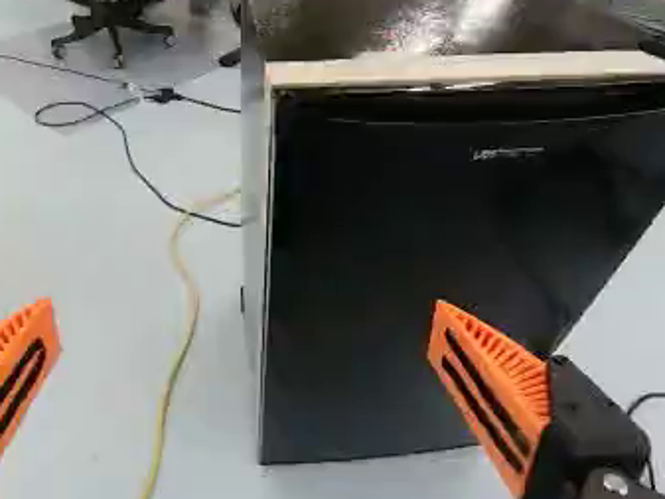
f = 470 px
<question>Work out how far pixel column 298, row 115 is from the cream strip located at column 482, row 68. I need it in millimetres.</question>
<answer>200 millimetres</answer>
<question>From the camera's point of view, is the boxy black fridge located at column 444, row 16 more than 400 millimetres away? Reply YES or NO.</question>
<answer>YES</answer>
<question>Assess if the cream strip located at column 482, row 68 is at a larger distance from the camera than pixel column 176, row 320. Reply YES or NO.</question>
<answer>NO</answer>
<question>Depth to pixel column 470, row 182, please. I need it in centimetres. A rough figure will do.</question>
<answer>52 centimetres</answer>
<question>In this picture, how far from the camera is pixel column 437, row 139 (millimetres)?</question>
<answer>471 millimetres</answer>
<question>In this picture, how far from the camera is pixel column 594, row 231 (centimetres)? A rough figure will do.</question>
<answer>62 centimetres</answer>
